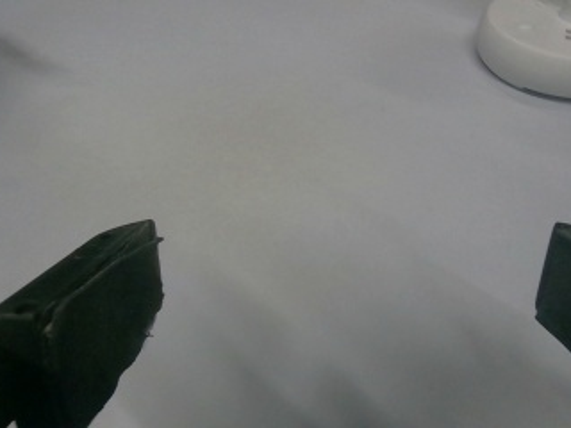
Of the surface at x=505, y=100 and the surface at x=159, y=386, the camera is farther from the surface at x=505, y=100.
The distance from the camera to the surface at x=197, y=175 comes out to two hundred twenty-two millimetres.
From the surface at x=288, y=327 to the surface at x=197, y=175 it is one hundred six millimetres.
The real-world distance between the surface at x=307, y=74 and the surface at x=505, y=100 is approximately one hundred thirty-six millimetres.
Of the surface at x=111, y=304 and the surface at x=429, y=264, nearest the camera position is the surface at x=111, y=304.
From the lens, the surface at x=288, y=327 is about one hundred fifty-nine millimetres away.
